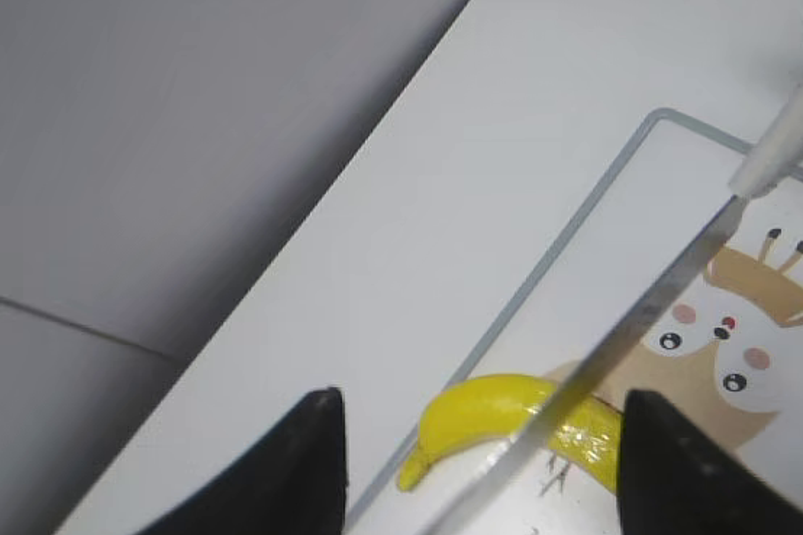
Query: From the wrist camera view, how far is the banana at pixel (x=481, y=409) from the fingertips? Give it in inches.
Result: Roughly 10.0 inches
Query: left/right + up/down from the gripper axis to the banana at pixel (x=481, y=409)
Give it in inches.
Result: 0.2 inches right; 5.2 inches down
